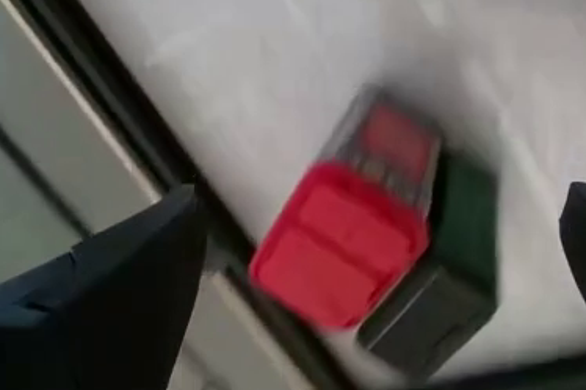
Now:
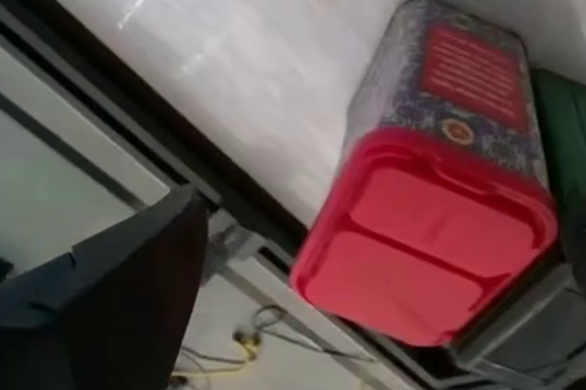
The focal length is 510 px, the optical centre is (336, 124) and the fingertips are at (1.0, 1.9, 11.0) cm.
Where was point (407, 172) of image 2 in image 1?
[336, 190]
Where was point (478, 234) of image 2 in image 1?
[376, 241]
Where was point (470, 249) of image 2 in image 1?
[370, 251]
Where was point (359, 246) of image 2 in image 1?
[299, 240]
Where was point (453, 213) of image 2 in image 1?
[361, 224]
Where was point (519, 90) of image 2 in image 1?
[425, 157]
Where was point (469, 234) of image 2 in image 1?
[370, 239]
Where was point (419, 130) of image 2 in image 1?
[347, 164]
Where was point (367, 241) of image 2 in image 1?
[305, 237]
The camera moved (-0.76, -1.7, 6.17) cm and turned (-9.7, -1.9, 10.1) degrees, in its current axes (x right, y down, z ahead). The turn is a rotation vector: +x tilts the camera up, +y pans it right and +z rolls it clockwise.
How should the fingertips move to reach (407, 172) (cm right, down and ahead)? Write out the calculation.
Match in image 1: (336, 190)
Lens distortion: small
Corrected for the turn = (336, 190) rotated by (9.7, 1.9, -10.1) degrees = (357, 101)
Parallax in y = 101 − 172 = -71 px
Pixels from centre = 101 − 124 = -23 px
Depth = (focal length × move down − pixels from centre × move ahead) ÷ parallax = (510 × (-1.7) − (-23) × 6.17) ÷ (-71) = (-867 − (-141.91)) ÷ (-71) = -725.09 ÷ (-71) = 10.2 cm
Right of the camera = (x − centre x) × depth ÷ focal length = (407 − 336) × 10.2 ÷ 510 = 1.4 cm
Down from the camera = (y − centre y) × depth ÷ focal length = (172 − 124) × 10.2 ÷ 510 = 1.0 cm
Offset = (right, down, depth) − fingertips = (1.4, 1.0, 10.2) − (1.0, 1.9, 11.0) = (0.4, -0.9, -0.8) cm
Between the fingers? maybe
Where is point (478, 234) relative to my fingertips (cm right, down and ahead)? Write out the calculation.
Match in image 1: (376, 241)
Lens distortion: small
Corrected for the turn = (376, 241) rotated by (9.7, 1.9, -10.1) degrees = (404, 143)
Parallax in y = 143 − 234 = -91 px
Pixels from centre = 143 − 124 = 19 px
Depth = (focal length × move down − pixels from centre × move ahead) ÷ parallax = (510 × (-1.7) − 19 × 6.17) ÷ (-91) = (-867 − 117.23) ÷ (-91) = -984.23 ÷ (-91) = 10.8 cm
Right of the camera = (x − centre x) × depth ÷ focal length = (478 − 336) × 10.8 ÷ 510 = 3.0 cm
Down from the camera = (y − centre y) × depth ÷ focal length = (234 − 124) × 10.8 ÷ 510 = 2.3 cm
Offset = (right, down, depth) − fingertips = (3.0, 2.3, 10.8) − (1.0, 1.9, 11.0) = (2.0, 0.4, -0.2) cm
Between the fingers? maybe
